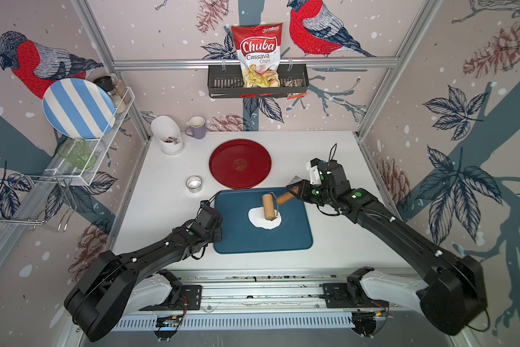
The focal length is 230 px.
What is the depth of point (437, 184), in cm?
79.9
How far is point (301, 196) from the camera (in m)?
0.709
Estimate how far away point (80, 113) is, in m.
0.743
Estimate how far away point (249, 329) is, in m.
0.696
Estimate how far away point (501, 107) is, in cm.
59.2
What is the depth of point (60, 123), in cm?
69.7
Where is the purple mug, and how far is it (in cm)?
(195, 127), 116.2 cm
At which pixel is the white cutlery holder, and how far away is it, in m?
(166, 130), 1.110 m
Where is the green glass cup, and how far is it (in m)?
(76, 150), 0.719 m
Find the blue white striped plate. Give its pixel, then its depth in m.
(81, 109), 0.745 m
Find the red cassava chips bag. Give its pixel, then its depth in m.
(258, 46), 0.812 m
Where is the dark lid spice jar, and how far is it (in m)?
(108, 83), 0.804 m
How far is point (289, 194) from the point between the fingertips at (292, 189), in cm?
3.3
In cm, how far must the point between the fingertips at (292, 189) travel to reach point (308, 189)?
10.5
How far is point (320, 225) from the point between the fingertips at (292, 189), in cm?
21.9
